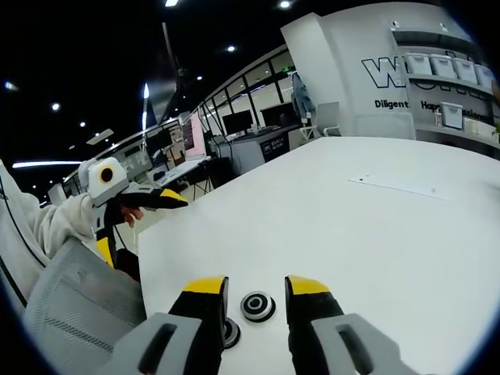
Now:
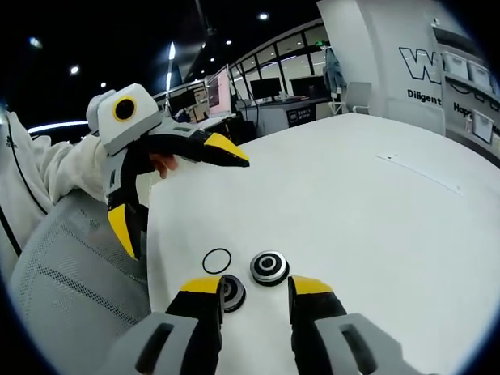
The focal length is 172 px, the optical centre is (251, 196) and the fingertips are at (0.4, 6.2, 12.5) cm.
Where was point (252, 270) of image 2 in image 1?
[243, 310]
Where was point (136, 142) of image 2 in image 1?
[113, 198]
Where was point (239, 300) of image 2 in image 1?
[235, 337]
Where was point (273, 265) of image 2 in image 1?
[260, 304]
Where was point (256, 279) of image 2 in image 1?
[247, 317]
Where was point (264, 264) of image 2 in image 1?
[252, 304]
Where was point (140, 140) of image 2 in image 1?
[116, 197]
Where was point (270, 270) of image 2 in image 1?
[258, 309]
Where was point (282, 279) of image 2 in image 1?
[270, 315]
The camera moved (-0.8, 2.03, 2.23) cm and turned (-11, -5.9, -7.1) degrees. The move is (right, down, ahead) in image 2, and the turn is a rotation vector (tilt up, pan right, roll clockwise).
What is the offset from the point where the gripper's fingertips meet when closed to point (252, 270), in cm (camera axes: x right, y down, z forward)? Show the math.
Match in image 1: (243, 310)
Lens distortion: too large to triangulate
Depth ≈ 17.8 cm
Right of the camera ≈ 0.1 cm
Down from the camera ≈ 8.2 cm
From the fingertips = (right, down, depth) − fingertips = (0.1, 8.2, 17.8) − (0.4, 6.2, 12.5) = (-0.3, 2.0, 5.3) cm
Between the fingers? no
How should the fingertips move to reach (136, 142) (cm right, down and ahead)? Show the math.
Match in image 1: (113, 198)
Lens distortion: too large to triangulate
Depth ≈ 15.8 cm
Right of the camera ≈ -13.4 cm
Down from the camera ≈ -6.3 cm
From the fingertips = (right, down, depth) − fingertips = (-13.4, -6.3, 15.8) − (0.4, 6.2, 12.5) = (-13.8, -12.5, 3.3) cm
Between the fingers? no
